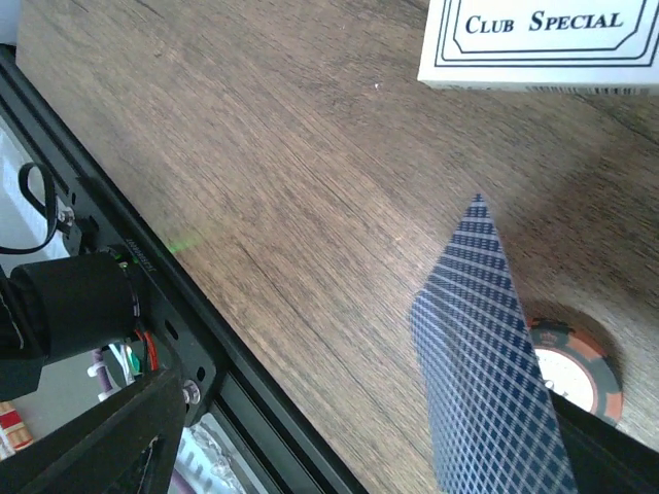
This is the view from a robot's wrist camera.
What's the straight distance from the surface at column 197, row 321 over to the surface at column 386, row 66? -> 18.0 centimeters
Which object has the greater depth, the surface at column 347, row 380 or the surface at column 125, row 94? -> the surface at column 125, row 94
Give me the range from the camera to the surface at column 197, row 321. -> 24.5 centimeters
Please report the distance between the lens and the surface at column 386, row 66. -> 15.1 centimeters
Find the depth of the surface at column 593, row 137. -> 11.6 centimeters
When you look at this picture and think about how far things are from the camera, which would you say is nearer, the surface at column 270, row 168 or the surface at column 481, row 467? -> the surface at column 481, row 467
